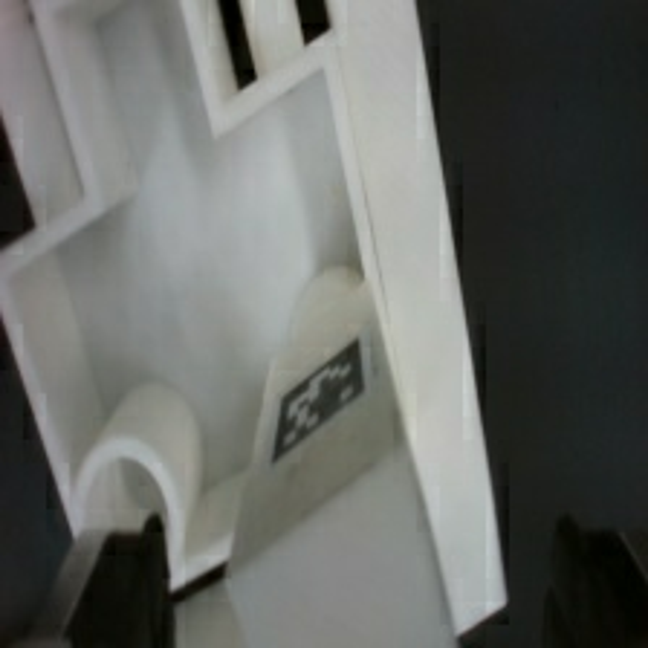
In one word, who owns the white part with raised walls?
Unknown
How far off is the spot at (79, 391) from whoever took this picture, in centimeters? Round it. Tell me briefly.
Somewhere near 15 cm.
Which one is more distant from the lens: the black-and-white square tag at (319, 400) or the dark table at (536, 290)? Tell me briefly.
The dark table, I'd say.
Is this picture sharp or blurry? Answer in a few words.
Somewhat blurry.
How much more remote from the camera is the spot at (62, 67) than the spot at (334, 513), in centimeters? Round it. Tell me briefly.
Roughly 5 cm farther from the camera.
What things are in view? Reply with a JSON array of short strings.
["white tray-like part with raised walls", "white block-like piece", "black-and-white square tag", "dark surface", "dark gripper fingers"]
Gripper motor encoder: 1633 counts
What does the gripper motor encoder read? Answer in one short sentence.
The gripper motor encoder reads 1633 counts.
